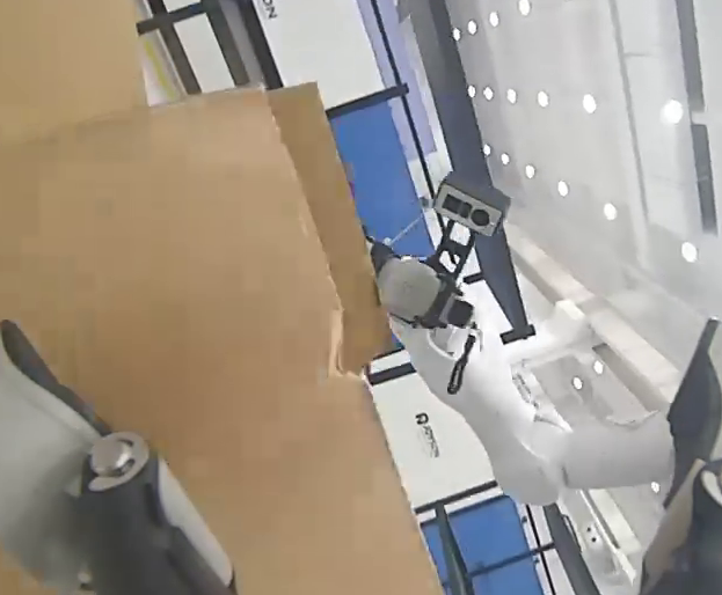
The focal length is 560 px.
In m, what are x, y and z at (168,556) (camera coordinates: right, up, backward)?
(-0.025, -0.034, -0.075)

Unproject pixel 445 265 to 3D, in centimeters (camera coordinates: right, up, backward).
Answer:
(8.7, 3.3, -56.6)

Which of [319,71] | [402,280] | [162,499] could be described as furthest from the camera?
[319,71]

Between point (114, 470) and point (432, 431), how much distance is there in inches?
141.39

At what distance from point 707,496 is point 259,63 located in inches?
45.39

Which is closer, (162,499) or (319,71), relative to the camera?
(162,499)

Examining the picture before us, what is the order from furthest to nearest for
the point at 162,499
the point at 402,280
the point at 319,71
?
the point at 319,71 → the point at 402,280 → the point at 162,499

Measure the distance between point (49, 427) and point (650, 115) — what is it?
5.989m

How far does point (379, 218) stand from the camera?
3254 millimetres

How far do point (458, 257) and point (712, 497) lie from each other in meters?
0.512

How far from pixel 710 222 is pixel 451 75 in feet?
16.877

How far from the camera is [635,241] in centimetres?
569.2

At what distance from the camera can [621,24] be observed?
16.648 ft

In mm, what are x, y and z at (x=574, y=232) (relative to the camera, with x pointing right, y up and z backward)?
(2563, 793, -6447)

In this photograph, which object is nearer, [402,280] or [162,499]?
[162,499]

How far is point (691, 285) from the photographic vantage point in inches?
207.96

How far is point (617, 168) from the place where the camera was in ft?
18.673

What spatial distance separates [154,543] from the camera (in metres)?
0.076

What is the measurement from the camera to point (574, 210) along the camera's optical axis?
21.045 feet

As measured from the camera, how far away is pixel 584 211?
627.8 cm

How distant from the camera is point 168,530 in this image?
0.079 metres

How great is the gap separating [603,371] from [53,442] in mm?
5949

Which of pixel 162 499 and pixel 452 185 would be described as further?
pixel 452 185
